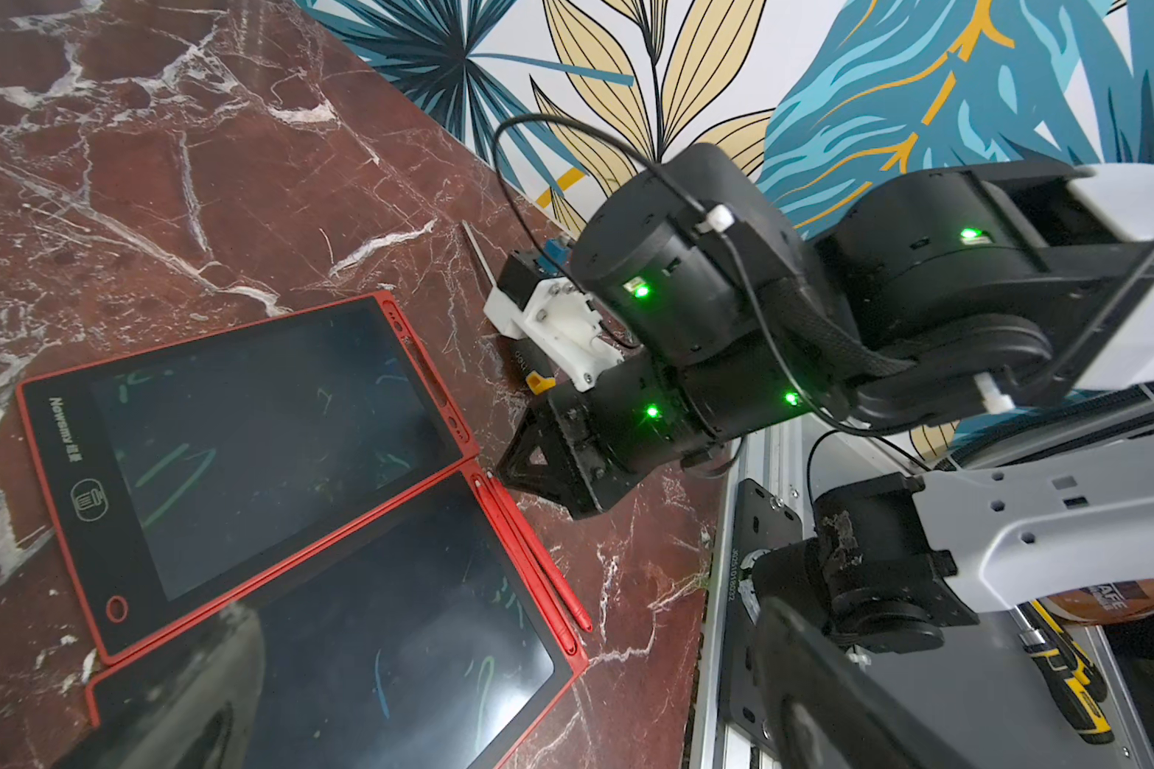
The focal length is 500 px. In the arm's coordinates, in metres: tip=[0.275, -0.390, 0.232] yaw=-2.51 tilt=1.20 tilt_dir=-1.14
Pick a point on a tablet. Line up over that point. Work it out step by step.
Tablet: pixel (220, 448)
Where the gripper would land: (309, 710)
Gap right in the image ≈ -0.078 m
Gap up in the image ≈ 0.112 m
Image right, in the arm's axes = (cos(yaw), sin(yaw)) = (cos(-2.51), sin(-2.51)) = (-0.807, -0.590)
Image up, in the arm's axes = (-sin(yaw), cos(yaw)) = (0.590, -0.807)
Move = gap right × image right + gap up × image up = -0.078 × (-0.807, -0.590) + 0.112 × (0.590, -0.807) = (0.129, -0.044) m
Goal = tip + move = (0.275, -0.390) + (0.129, -0.044) = (0.404, -0.434) m
Length of the move = √(0.129² + (-0.044)²) = 0.136 m
Lined up before moving (within 0.02 m)? 0.136 ≥ 0.02, so no
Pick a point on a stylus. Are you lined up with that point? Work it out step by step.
Stylus: pixel (554, 574)
Where the gripper would land: (309, 710)
Gap right in the image ≈ 0.144 m
Gap up in the image ≈ 0.077 m
Image right, in the arm's axes = (cos(yaw), sin(yaw)) = (cos(-2.51), sin(-2.51)) = (-0.807, -0.590)
Image up, in the arm's axes = (-sin(yaw), cos(yaw)) = (0.590, -0.807)
Move = gap right × image right + gap up × image up = 0.144 × (-0.807, -0.590) + 0.077 × (0.590, -0.807) = (-0.071, -0.147) m
Goal = tip + move = (0.275, -0.390) + (-0.071, -0.147) = (0.204, -0.537) m
Length of the move = √((-0.071)² + (-0.147)²) = 0.163 m
Lined up (within 0.02 m)? 0.163 ≥ 0.02, so no
